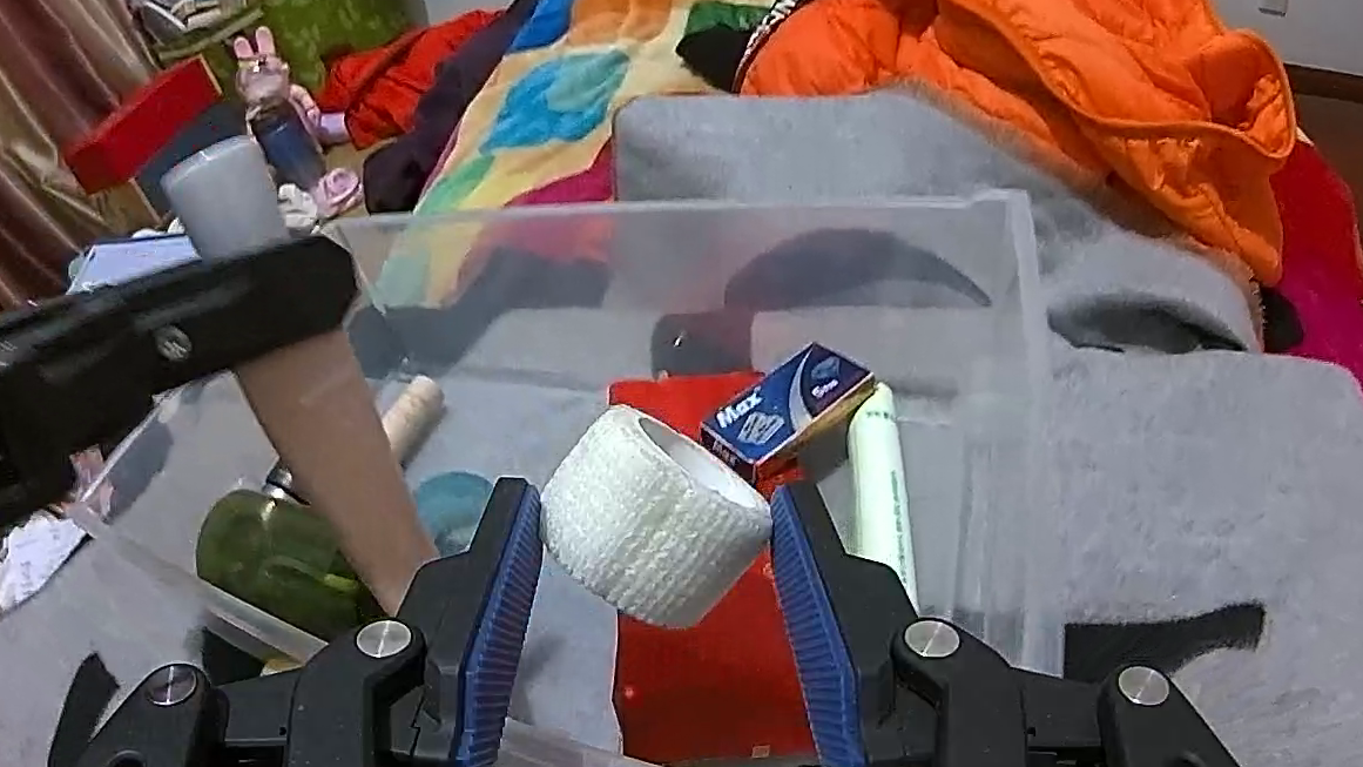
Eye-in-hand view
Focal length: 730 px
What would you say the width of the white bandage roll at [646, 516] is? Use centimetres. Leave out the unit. 3.5
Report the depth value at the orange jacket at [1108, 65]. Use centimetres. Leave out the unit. 32.2
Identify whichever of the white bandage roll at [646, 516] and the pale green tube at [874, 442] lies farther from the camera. pale green tube
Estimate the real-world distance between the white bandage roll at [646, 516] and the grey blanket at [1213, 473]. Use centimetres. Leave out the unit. 18.0
